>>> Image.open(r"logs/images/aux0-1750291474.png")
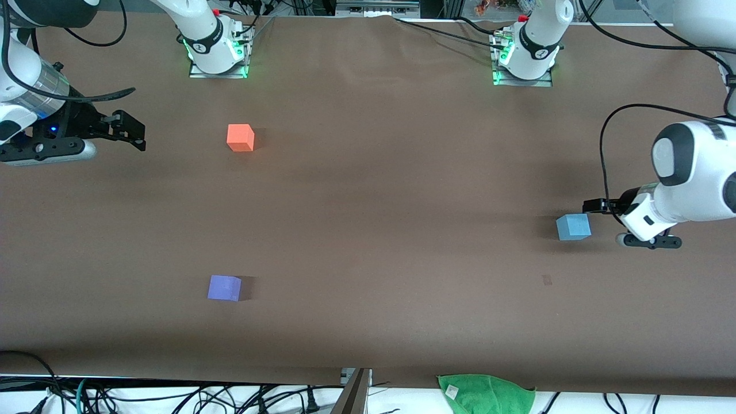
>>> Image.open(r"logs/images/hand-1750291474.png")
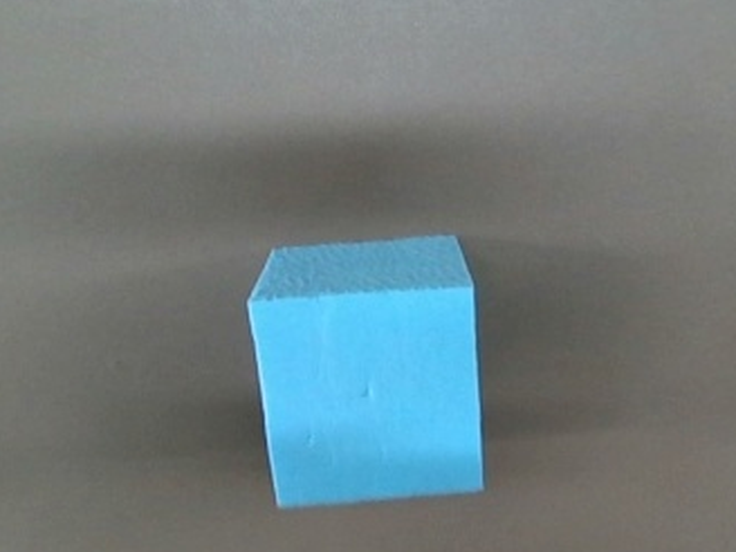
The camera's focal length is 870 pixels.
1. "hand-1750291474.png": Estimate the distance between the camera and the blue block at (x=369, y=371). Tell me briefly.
23.8 cm or so.
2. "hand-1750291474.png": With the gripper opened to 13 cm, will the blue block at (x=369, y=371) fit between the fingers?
yes
